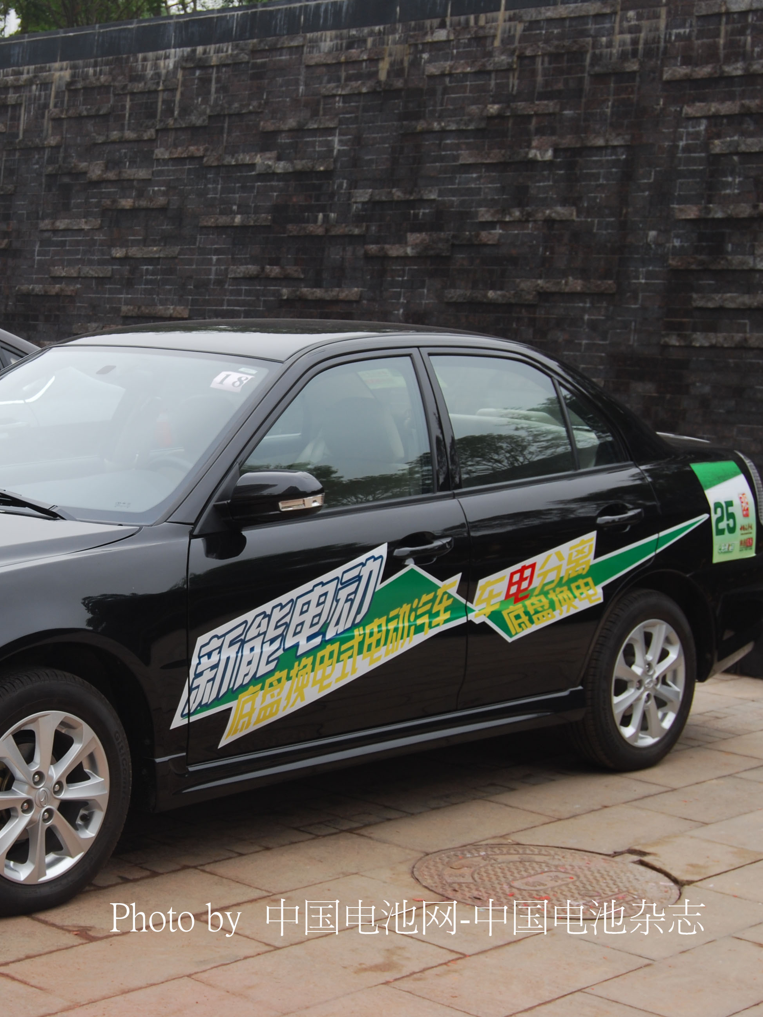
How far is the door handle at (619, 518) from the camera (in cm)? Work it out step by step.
Opposite edges: (596, 524), (643, 514)
Physical span ≈ 15.9 cm
Apparent span = sqrt((643 - 596)^2 + (524 - 514)^2) = 48 px
Focal length ≈ 1940 px
Distance from the camera = focal length * physical span / apparent span = 1940 * 15.9 / 48 = 642.6 cm
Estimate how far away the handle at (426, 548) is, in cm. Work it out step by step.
Opposite edges: (393, 556), (454, 543)
Physical span ≈ 18.4 cm
Apparent span = sqrt((454 - 393)^2 + (556 - 543)^2) = 62 px
Distance from the camera = focal length * physical span / apparent span = 1940 * 18.4 / 62 = 575.7 cm
